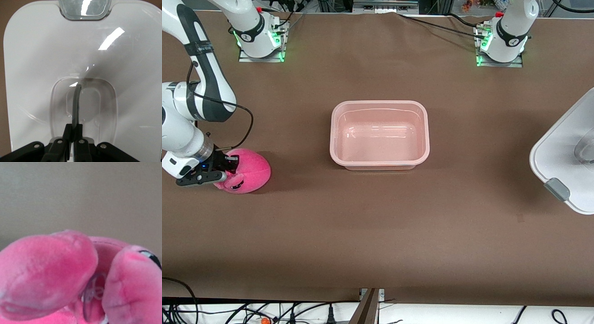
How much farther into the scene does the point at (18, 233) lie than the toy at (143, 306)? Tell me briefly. About 17.8cm further away.
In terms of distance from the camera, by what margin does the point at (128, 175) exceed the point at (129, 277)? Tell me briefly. It's 14.9cm deeper.
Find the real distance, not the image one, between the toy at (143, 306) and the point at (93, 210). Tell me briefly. It comes to 17.8cm.
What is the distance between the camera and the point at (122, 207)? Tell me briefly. About 26.3cm.
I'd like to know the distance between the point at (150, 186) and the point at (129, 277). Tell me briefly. ~17.7cm
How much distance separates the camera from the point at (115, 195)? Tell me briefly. I'd estimate 26.4cm.
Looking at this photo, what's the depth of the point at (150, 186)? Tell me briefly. Roughly 25.7cm.
